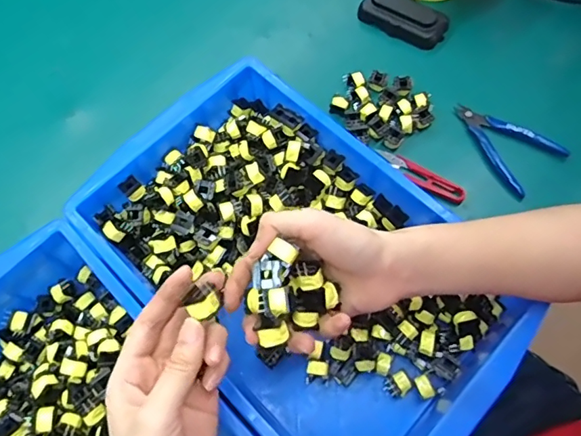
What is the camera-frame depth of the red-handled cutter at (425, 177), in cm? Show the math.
Edges: (375, 151), (465, 199)
Actual size parallel to the image plane: about 10.9 cm
Apparent size = sqrt((465 - 375)^2 + (199 - 151)^2) = 102 px
Focal length: about 500 px
Distance = focal length * actual size / apparent size = 500 * 10.9 / 102 = 53.4 cm
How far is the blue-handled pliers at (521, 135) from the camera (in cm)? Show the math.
Edges: (454, 110), (569, 155)
Actual size parallel to the image plane: about 13.5 cm
Apparent size = sqrt((569 - 454)^2 + (155 - 110)^2) = 123 px
Distance = focal length * actual size / apparent size = 500 * 13.5 / 123 = 54.9 cm
